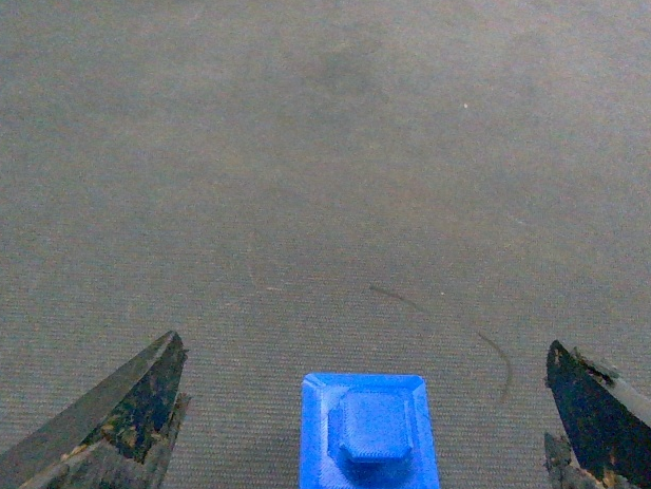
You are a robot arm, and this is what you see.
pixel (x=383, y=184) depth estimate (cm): 34.1
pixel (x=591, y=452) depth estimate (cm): 8.3
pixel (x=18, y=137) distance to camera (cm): 36.3
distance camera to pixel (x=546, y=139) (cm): 40.2
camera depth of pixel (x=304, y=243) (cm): 29.3
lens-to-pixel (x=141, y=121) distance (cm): 38.6
